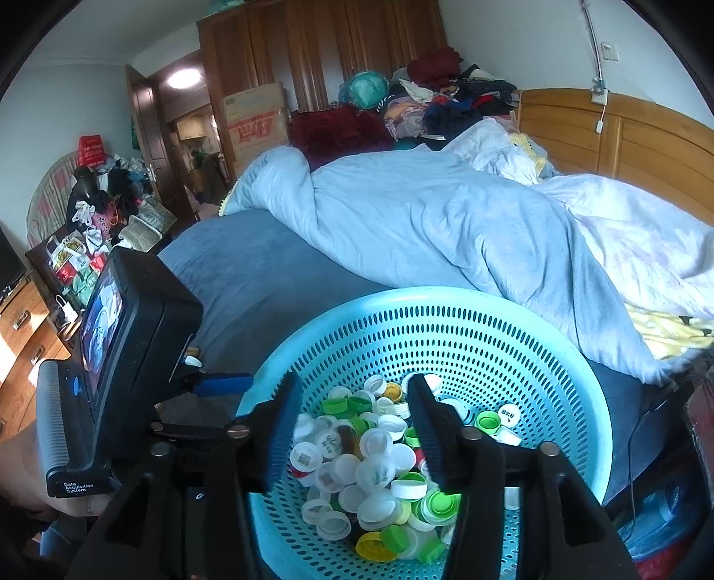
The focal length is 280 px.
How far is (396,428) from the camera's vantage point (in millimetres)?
258

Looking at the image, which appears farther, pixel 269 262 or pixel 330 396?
pixel 269 262

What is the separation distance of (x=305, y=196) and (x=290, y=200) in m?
0.060

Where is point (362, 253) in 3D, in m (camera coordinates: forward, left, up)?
(0.612, -0.025, 0.125)

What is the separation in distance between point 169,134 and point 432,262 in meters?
3.167

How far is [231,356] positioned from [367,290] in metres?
0.297

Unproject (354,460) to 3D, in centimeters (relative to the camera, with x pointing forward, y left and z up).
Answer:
(23.8, -0.3, -14.8)

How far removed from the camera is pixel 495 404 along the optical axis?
0.302m

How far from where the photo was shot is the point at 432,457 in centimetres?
7.4

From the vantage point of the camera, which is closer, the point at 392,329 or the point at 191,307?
the point at 191,307

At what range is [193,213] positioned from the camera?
2.600 meters

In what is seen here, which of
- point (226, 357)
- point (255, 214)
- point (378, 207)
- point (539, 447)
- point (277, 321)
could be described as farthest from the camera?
point (255, 214)

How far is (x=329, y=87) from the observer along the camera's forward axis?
1.567m

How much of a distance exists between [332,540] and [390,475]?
0.300ft

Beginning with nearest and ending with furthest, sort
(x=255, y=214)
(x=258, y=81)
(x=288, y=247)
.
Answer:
(x=288, y=247)
(x=255, y=214)
(x=258, y=81)

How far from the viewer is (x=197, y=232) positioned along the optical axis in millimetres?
1124

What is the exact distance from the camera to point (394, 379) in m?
0.366

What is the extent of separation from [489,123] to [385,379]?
4.442ft

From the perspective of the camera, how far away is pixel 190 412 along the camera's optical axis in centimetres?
35.0

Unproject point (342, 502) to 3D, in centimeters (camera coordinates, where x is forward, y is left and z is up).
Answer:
(21.2, 0.9, -18.3)

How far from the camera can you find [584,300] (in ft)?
1.011

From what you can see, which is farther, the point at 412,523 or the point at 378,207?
the point at 378,207

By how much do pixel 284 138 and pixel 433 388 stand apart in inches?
67.93
